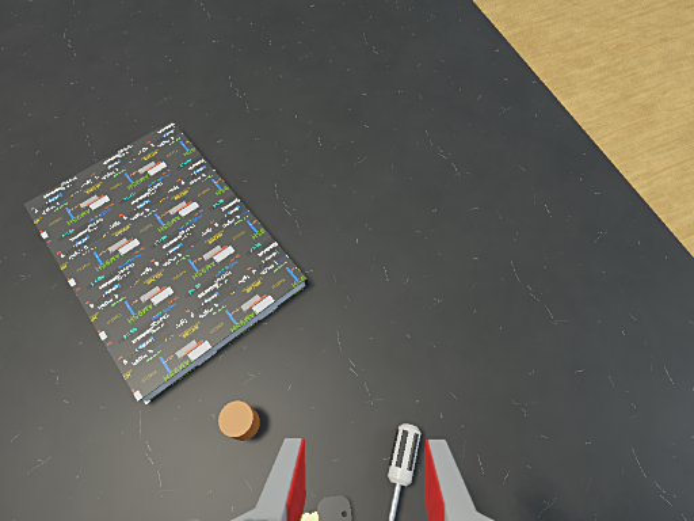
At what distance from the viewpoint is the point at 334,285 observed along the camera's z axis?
41.4 cm

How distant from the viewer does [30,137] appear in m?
0.506

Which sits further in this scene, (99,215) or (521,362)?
(99,215)

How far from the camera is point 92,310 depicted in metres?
0.393

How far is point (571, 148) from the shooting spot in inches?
18.68

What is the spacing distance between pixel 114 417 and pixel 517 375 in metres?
0.324

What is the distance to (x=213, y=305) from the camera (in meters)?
0.391

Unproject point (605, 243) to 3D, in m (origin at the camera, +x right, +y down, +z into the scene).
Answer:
(0.237, -0.016, 0.424)

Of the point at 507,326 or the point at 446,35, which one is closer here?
the point at 507,326

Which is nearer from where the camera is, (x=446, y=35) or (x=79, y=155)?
(x=79, y=155)

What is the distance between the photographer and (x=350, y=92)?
520 millimetres

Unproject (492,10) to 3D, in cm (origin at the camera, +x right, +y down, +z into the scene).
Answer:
(54.7, -93.9, 173.6)

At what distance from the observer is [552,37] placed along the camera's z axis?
1.658 metres

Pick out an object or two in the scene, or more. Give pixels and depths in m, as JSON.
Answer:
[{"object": "key", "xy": [331, 510], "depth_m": 0.330}, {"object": "screwdriver", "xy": [403, 461], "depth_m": 0.330}, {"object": "book", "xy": [163, 258], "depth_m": 0.413}, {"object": "cylinder", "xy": [239, 421], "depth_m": 0.339}]

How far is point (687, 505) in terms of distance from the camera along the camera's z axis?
0.327 metres

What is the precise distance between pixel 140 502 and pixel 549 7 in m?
2.008

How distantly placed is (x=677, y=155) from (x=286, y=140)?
1.416 metres

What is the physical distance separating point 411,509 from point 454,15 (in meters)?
0.547
